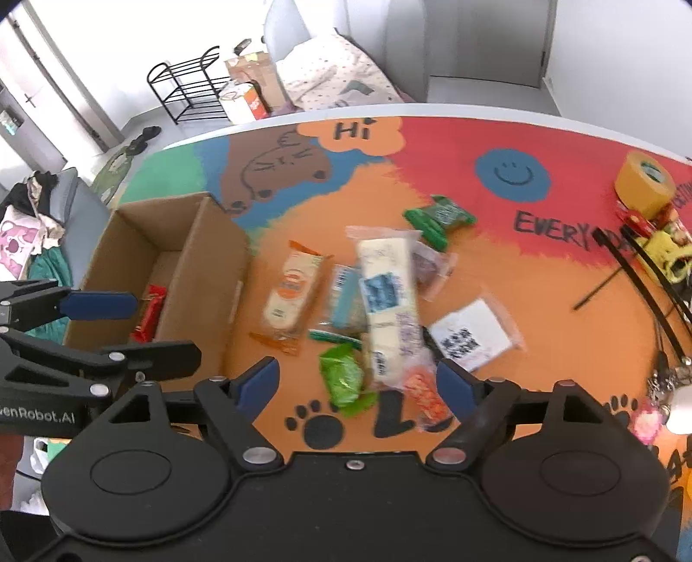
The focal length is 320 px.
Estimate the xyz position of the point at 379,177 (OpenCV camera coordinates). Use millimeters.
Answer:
(29, -126, 365)

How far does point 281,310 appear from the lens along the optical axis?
0.938ft

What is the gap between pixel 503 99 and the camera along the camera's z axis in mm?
1455

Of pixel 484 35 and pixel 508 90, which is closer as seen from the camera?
pixel 484 35

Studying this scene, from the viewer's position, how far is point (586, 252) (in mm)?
279

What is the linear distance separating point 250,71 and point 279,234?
5.295ft

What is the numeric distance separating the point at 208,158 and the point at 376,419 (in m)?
0.451

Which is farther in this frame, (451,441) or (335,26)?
(335,26)

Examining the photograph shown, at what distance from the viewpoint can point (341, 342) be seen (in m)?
0.284

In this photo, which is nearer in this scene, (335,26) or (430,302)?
(430,302)

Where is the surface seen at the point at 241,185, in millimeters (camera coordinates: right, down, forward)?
(-155, -135, 404)

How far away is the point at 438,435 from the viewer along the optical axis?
239 mm

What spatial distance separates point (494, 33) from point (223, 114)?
69.09 inches

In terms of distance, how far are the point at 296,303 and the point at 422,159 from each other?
0.761ft

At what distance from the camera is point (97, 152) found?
213.3 centimetres

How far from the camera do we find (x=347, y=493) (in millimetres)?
47

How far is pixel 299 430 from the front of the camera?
26.0cm
